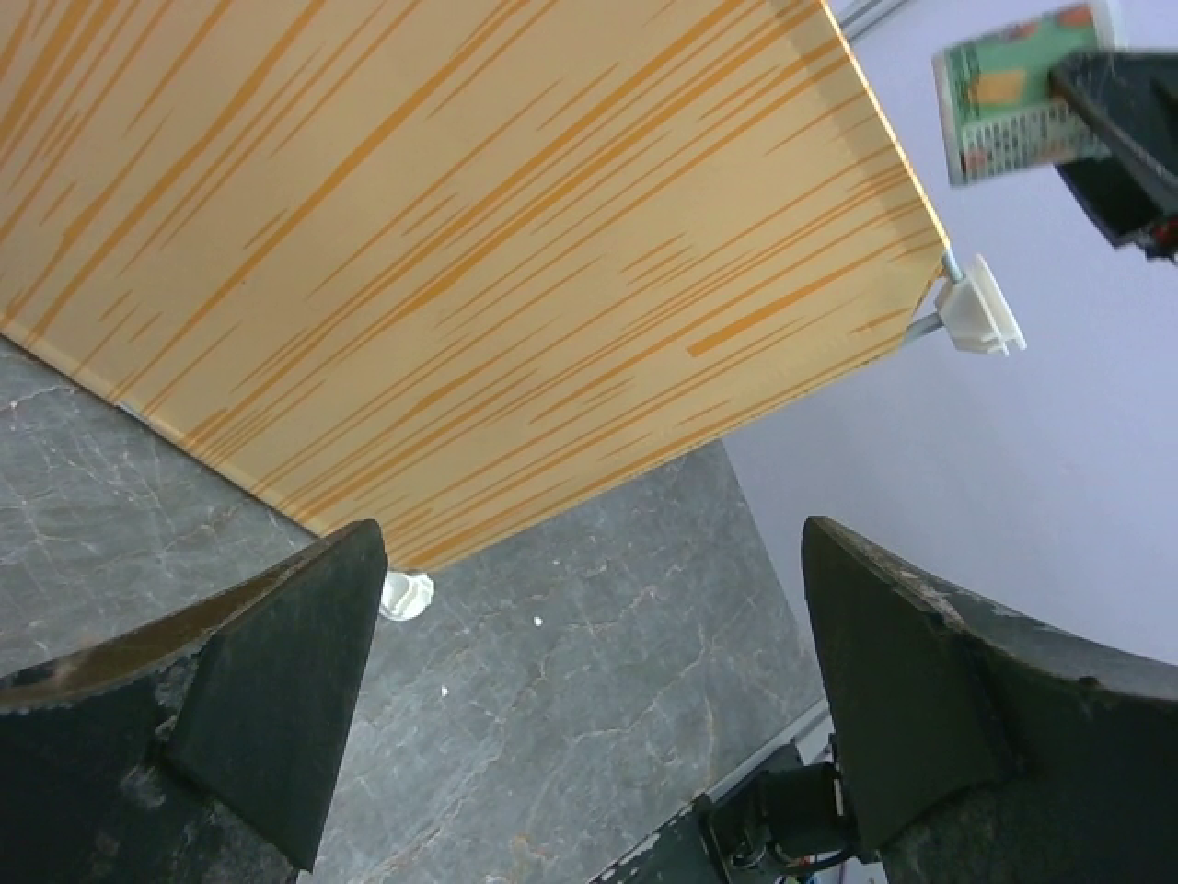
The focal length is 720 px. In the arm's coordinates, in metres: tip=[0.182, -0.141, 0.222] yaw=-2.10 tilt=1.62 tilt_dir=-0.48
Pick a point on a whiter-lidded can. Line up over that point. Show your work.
Whiter-lidded can: pixel (1004, 124)
Going straight down, the gripper lands at: (110, 772)
Error right in the picture ≈ 0.123 m
Error up in the picture ≈ 0.226 m
Picture right, in the arm's axes = (cos(yaw), sin(yaw)) = (cos(-2.10), sin(-2.10)) = (-0.505, -0.863)
Picture up, in the arm's axes = (-sin(yaw), cos(yaw)) = (0.863, -0.505)
Move = error right × picture right + error up × picture up = 0.123 × (-0.505, -0.863) + 0.226 × (0.863, -0.505) = (0.133, -0.220) m
Target = tip + move = (0.182, -0.141) + (0.133, -0.220) = (0.315, -0.361) m
Distance to move = √(0.133² + (-0.220)²) = 0.257 m
Lined up to begin with (within 0.02 m)? 0.257 ≥ 0.02, so no
